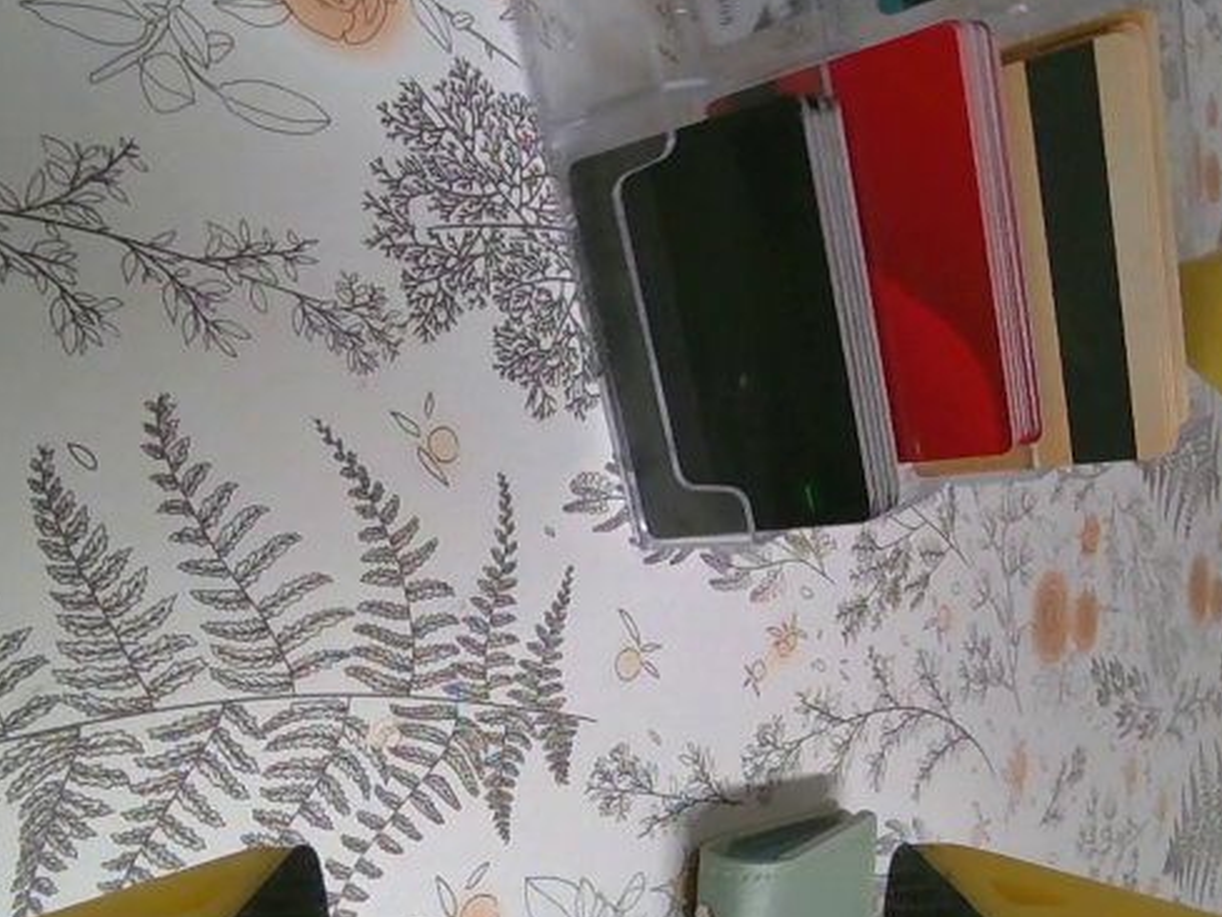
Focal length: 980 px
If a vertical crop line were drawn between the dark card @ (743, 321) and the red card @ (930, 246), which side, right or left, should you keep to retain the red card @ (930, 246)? Right
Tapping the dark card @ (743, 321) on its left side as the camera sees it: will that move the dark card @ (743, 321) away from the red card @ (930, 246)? No
